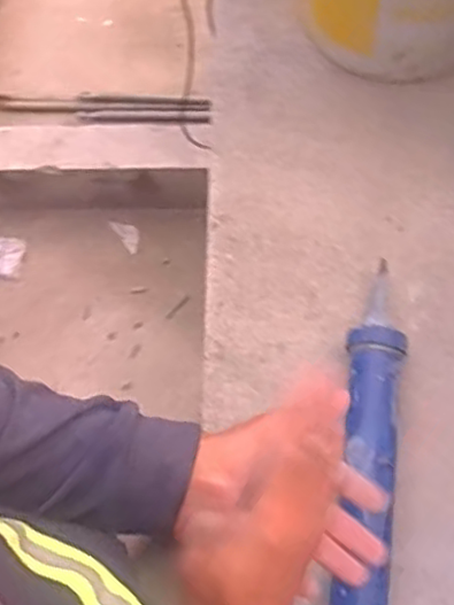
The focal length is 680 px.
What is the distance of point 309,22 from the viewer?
2.848 ft

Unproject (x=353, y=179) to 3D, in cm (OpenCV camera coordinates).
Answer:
(15.6, -15.2, 82.4)

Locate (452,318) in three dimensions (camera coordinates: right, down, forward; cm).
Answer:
(25.2, 1.8, 75.7)

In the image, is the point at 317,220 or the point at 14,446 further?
the point at 317,220

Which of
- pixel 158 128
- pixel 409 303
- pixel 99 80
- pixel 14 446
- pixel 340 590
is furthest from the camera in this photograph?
pixel 99 80

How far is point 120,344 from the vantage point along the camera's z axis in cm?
156.0

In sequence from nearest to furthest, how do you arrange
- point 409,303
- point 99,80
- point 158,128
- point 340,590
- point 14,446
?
point 14,446, point 340,590, point 409,303, point 158,128, point 99,80

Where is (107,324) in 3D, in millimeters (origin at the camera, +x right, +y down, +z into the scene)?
(-263, 42, 1578)

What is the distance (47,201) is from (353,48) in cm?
101.5

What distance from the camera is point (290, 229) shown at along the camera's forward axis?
0.812 metres

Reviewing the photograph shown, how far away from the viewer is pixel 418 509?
28.01 inches

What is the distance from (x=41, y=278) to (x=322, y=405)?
50.98 inches

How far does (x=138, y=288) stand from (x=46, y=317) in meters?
0.212

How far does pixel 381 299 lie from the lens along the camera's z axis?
0.749 metres

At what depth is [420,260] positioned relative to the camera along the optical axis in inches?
30.66

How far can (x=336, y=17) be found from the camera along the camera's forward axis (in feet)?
2.604

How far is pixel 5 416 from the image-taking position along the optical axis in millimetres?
399

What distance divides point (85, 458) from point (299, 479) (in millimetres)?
124

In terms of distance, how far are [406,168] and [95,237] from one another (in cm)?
97.3

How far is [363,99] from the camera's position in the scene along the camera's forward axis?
2.828 ft

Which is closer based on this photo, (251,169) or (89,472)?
(89,472)

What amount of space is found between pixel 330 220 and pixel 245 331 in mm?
169

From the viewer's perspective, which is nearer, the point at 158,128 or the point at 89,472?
the point at 89,472
